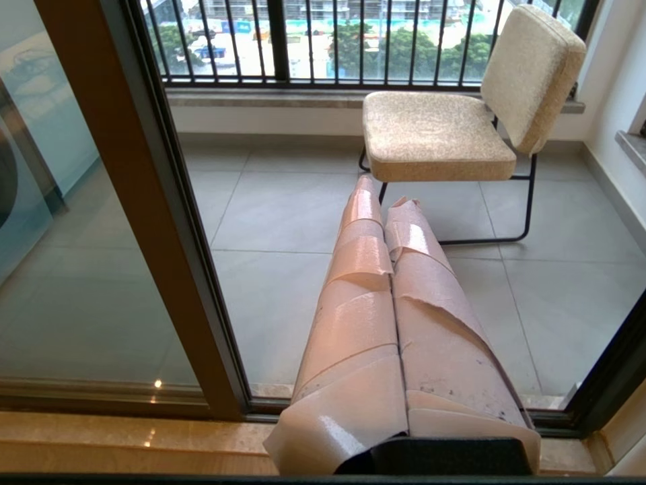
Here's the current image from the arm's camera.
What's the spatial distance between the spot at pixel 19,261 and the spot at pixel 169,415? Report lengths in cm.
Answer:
57.8 centimetres
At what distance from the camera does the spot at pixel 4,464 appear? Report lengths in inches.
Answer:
44.7 inches
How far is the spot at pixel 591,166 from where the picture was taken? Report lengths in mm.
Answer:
2117 millimetres
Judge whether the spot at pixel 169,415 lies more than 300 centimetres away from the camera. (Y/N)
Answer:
N
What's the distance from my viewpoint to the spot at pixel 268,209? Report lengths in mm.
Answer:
1966 millimetres
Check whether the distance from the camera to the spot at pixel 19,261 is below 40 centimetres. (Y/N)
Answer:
N
